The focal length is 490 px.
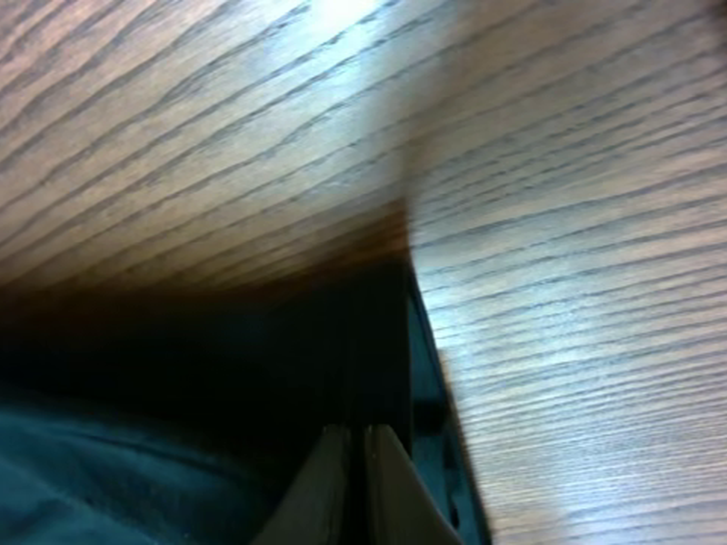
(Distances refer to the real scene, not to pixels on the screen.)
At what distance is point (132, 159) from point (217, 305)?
0.064 meters

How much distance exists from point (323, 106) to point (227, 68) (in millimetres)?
31

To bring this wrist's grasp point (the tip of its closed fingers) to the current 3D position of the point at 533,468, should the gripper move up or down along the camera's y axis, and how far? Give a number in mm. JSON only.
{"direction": "down", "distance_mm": 55}

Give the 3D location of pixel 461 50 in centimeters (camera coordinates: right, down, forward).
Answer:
(2.7, -6.2, 13.8)

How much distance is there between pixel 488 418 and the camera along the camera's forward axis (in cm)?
21.2

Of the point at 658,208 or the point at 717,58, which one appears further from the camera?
the point at 658,208

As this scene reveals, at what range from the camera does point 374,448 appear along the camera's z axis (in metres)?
0.079

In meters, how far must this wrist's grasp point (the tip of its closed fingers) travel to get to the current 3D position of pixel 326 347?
0.105

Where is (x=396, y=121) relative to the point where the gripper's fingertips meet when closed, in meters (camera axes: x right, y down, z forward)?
(0.012, -0.081, 0.056)

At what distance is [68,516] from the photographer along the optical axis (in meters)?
0.279

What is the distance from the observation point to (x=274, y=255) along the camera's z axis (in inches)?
7.17

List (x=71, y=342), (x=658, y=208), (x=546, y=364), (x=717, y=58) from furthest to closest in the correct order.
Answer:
(x=71, y=342)
(x=546, y=364)
(x=658, y=208)
(x=717, y=58)

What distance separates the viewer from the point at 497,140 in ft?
0.490

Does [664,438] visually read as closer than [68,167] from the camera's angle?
No

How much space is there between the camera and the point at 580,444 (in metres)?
0.213

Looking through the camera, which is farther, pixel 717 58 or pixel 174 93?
pixel 174 93

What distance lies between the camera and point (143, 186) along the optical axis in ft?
0.571

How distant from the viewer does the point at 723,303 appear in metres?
0.169

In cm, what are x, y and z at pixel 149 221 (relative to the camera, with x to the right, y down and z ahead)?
(-8.0, -1.9, 18.2)

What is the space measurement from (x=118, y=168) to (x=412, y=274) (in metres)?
0.111

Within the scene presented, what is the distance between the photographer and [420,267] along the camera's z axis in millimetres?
177

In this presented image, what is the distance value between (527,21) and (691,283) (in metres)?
0.103

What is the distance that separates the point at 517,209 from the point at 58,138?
0.159m

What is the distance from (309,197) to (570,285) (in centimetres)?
9.6

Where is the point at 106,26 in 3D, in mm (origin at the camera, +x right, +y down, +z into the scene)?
(-78, -75, 146)

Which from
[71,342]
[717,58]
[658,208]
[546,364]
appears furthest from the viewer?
[71,342]

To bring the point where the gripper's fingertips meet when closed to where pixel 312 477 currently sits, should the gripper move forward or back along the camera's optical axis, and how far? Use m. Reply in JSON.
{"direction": "back", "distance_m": 0.025}
